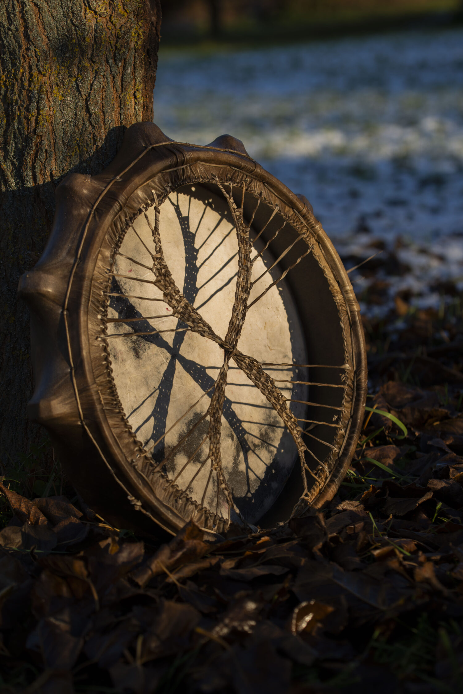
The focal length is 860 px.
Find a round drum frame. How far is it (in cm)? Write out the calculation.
Position in the image: (86, 339)
Edge pixels: (139, 126), (208, 528)
Span in the image = sqrt((208 - 139)^2 + (528 - 126)^2) = 408 px
Actual span ≈ 38.9 cm
Distance = focal length * actual span / span in the image = 860 * 38.9 / 408 = 82.0 cm
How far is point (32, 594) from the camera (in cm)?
73.9
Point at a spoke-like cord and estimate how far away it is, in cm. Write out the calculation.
Position in the image: (305, 365)
Edge pixels: (262, 364), (351, 367)
Span in the image = sqrt((351 - 262)^2 + (367 - 364)^2) = 89 px
Actual span ≈ 9.7 cm
Distance = focal length * actual span / span in the image = 860 * 9.7 / 89 = 93.7 cm
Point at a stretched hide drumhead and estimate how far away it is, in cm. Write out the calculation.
Position in the image: (196, 360)
Edge pixels: (171, 194), (249, 521)
Span in the image = sqrt((249 - 171)^2 + (521 - 194)^2) = 336 px
Actual span ≈ 36.5 cm
Distance = focal length * actual span / span in the image = 860 * 36.5 / 336 = 93.4 cm
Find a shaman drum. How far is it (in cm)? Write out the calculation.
Position in the image: (194, 340)
Edge pixels: (136, 126), (244, 529)
Span in the image = sqrt((244 - 136)^2 + (529 - 126)^2) = 417 px
Actual span ≈ 44.0 cm
Distance = focal length * actual span / span in the image = 860 * 44.0 / 417 = 90.7 cm
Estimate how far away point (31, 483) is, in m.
0.929
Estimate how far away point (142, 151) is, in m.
0.851
